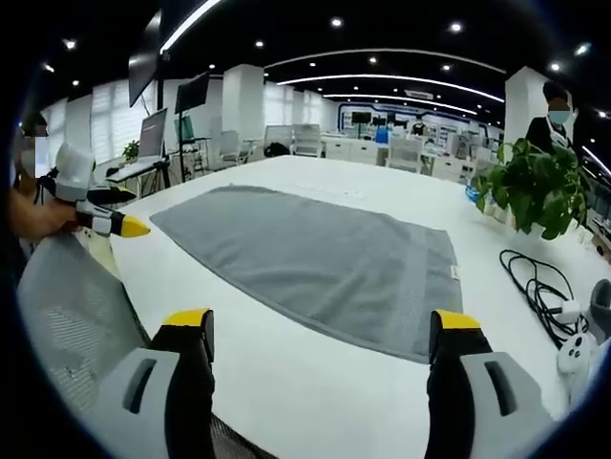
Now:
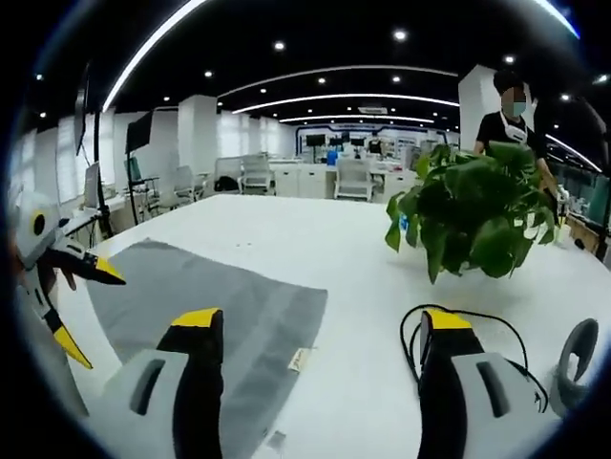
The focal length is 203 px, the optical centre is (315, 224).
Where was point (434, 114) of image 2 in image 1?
[479, 106]
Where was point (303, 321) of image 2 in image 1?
[442, 249]
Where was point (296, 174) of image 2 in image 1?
[348, 147]
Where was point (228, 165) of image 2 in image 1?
[278, 133]
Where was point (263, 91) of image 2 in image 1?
[312, 65]
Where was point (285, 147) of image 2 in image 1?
[328, 122]
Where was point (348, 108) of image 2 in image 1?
[395, 90]
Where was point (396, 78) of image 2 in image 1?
[446, 67]
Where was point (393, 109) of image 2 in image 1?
[439, 96]
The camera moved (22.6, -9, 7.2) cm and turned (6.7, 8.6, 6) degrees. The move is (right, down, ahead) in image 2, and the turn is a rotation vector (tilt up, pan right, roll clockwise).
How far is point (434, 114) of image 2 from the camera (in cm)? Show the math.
Match in image 1: (479, 106)
Lens distortion: too large to triangulate
Estimated depth ~ 498.4 cm
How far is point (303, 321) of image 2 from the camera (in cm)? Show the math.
Match in image 1: (442, 249)
Lens distortion: too large to triangulate
Estimated depth ~ 30.2 cm
